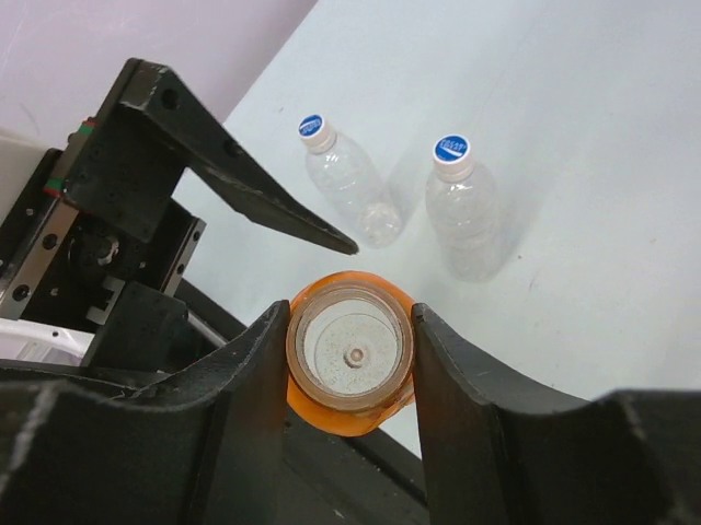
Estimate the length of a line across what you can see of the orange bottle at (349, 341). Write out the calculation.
Actual size ≈ 5.7 cm
Opposite edges: (349, 271), (349, 435)
Size in pixels = 435 − 271 = 164 px
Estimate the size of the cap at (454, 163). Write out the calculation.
Actual size ≈ 3.5 cm
Opposite edges: (448, 136), (458, 181)
Size in pixels = √((458 − 448)² + (181 − 136)²) = 46 px
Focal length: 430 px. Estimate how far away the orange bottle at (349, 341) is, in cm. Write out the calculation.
Depth = focal length × actual size / size in pixels = 430 × 5.7 / 164 = 14.9 cm
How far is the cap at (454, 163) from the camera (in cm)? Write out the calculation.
Depth = focal length × actual size / size in pixels = 430 × 3.5 / 46 = 32.7 cm
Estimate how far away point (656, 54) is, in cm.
52.9
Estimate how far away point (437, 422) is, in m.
0.10
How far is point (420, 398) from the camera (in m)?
0.13
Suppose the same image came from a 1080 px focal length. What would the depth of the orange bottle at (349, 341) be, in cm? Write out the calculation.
Depth = focal length × actual size / size in pixels = 1080 × 5.7 / 164 = 37.5 cm
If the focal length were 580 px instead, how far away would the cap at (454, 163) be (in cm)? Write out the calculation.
Depth = focal length × actual size / size in pixels = 580 × 3.5 / 46 = 44.1 cm
